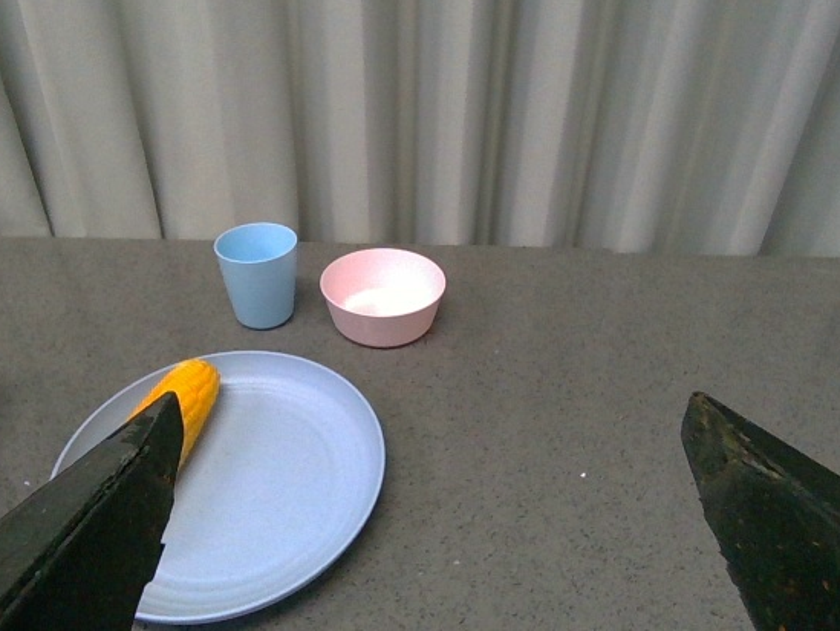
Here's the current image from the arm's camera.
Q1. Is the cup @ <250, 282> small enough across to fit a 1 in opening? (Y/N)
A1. N

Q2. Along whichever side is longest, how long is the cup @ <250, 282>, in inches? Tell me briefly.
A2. 4.1 in or so.

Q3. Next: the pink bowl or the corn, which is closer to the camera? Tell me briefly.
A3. Looks like the corn.

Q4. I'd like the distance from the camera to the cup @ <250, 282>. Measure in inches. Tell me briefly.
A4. About 21.9 in from the camera.

